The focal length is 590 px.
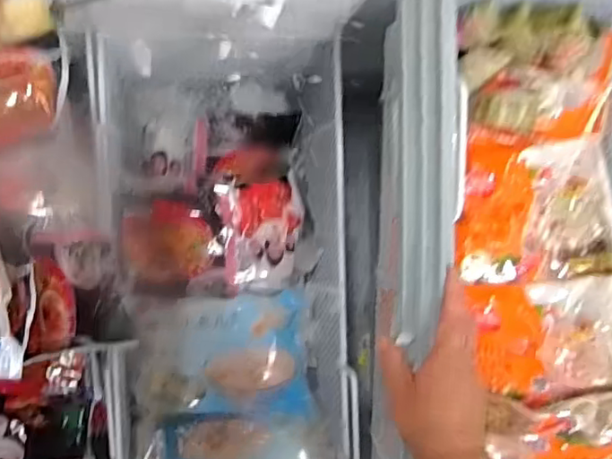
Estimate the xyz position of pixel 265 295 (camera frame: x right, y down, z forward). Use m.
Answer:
(-0.050, 0.080, 0.712)

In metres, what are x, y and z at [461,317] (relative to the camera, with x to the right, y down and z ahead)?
(0.117, 0.069, 0.470)

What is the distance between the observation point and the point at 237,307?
68.8cm

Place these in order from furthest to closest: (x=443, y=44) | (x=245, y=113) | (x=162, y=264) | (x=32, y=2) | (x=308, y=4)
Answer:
(x=245, y=113) > (x=162, y=264) > (x=308, y=4) > (x=443, y=44) > (x=32, y=2)

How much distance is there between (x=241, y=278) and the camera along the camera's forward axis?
0.697 m

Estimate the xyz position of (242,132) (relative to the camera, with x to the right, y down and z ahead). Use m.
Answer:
(-0.086, -0.126, 0.781)

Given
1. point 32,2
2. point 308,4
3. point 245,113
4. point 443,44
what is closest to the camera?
point 32,2

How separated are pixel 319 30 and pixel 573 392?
44.5 centimetres

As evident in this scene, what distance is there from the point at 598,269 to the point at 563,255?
4.0 centimetres

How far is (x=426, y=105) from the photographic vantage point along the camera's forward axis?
18.96 inches

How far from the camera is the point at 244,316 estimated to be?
27.12 inches

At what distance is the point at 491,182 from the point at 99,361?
1.501 ft

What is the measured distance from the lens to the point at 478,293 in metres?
0.635

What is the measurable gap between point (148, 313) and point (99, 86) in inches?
10.33

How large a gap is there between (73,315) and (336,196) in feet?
1.056

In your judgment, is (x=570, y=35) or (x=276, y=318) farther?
(x=276, y=318)

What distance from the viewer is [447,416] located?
0.449 m

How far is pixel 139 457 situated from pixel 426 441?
14.96 inches

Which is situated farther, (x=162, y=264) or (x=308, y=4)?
(x=162, y=264)

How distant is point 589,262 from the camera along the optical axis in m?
0.660

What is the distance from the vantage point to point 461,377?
464 millimetres

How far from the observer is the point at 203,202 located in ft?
2.247

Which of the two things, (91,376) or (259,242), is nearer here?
(91,376)
